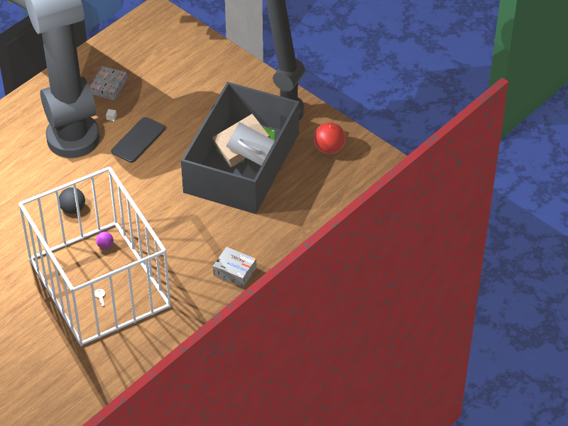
The spot at (432, 275) sits 4.06 metres from the camera.
From where the picture was taken, the box at (234, 266) is about 3.93 metres away.
The phone at (138, 139) is at a depth of 4.25 metres.
From the spot at (64, 303) to the spot at (399, 172) it is 0.89 metres.
